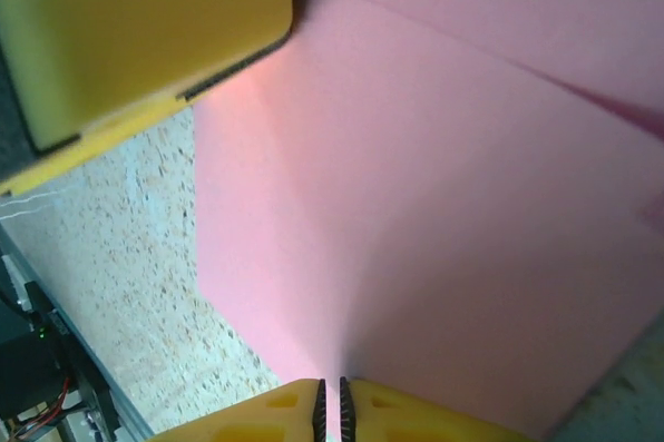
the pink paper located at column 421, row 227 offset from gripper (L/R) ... 1.3 cm to the right
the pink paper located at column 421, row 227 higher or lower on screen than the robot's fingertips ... Higher
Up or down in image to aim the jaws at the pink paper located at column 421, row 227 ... Up
